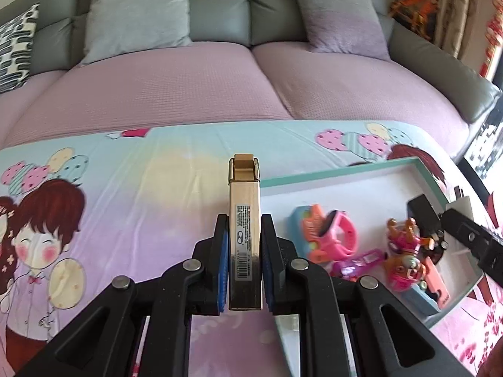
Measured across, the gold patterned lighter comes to 0.014 meters.
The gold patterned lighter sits 0.093 meters from the camera.
